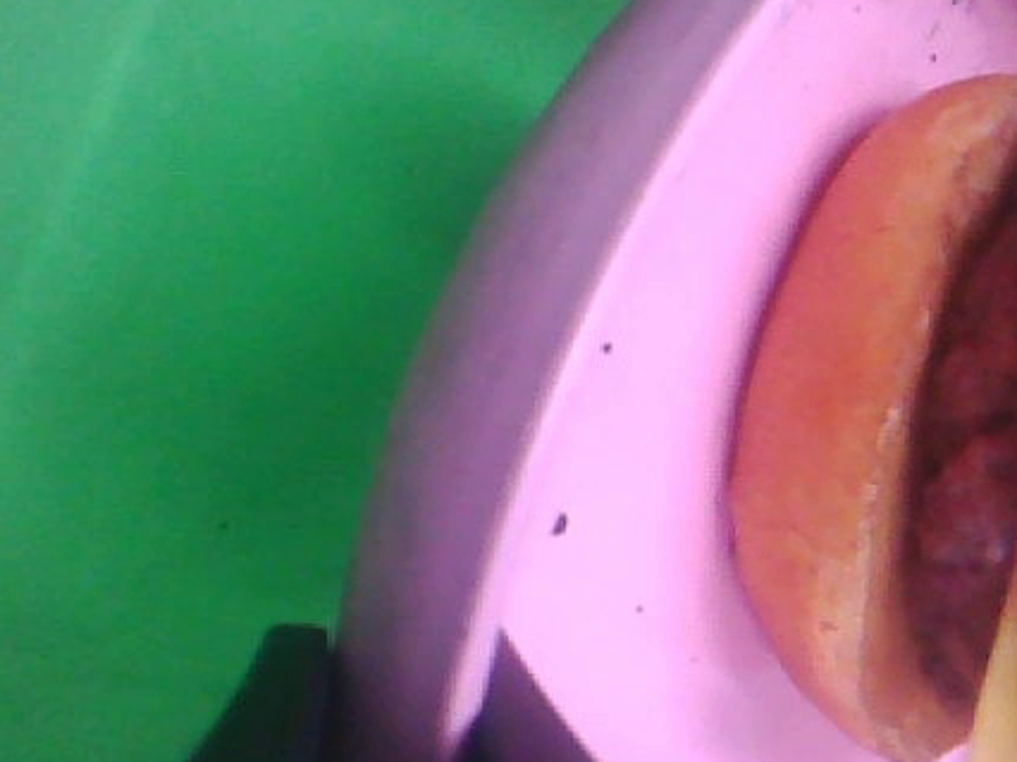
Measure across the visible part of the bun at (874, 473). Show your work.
Physical span ≈ 8.4 cm
Endpoints: (825, 710), (956, 83)
Span in the image = √((956 - 825)² + (710 - 83)²) = 641 px
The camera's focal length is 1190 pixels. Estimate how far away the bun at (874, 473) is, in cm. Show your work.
Distance = focal length × physical span / span in the image = 1190 × 8.4 / 641 = 15.6 cm
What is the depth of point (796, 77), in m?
0.15
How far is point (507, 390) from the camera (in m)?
0.09
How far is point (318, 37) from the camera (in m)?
0.24
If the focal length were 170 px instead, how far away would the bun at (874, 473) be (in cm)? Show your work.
Distance = focal length × physical span / span in the image = 170 × 8.4 / 641 = 2.2 cm
